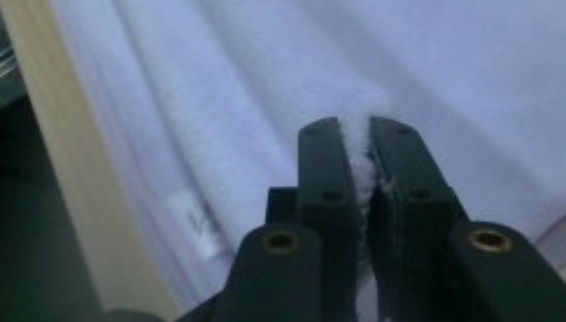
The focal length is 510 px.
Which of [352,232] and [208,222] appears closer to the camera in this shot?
[352,232]

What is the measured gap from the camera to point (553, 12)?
0.179 metres

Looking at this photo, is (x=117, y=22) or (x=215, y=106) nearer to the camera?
(x=215, y=106)

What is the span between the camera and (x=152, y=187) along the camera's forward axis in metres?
0.202

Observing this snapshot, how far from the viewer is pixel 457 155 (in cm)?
17.0

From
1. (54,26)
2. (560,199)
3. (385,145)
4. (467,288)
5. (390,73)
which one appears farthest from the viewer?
(54,26)

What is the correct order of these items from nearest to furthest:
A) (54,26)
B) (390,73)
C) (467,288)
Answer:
(467,288), (390,73), (54,26)

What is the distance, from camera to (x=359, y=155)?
9.8 centimetres

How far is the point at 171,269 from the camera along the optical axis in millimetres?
186

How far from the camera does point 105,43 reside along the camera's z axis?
9.69 inches

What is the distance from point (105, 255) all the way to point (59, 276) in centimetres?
9.1

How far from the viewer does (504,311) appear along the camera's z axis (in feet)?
0.182

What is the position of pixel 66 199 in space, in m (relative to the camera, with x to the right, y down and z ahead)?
(-0.093, 0.016, 0.224)

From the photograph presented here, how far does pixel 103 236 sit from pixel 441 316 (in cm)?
16.1

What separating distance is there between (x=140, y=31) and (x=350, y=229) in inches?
6.22

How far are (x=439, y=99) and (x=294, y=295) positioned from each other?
13.8 cm

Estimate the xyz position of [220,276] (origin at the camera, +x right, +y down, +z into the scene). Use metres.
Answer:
(-0.020, 0.038, 0.170)

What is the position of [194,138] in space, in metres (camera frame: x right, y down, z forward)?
(-0.030, -0.008, 0.172)

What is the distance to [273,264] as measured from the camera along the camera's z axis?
0.220 ft

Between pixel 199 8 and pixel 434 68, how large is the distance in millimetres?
95

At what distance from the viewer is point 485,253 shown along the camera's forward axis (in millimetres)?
66

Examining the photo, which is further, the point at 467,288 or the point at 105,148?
the point at 105,148
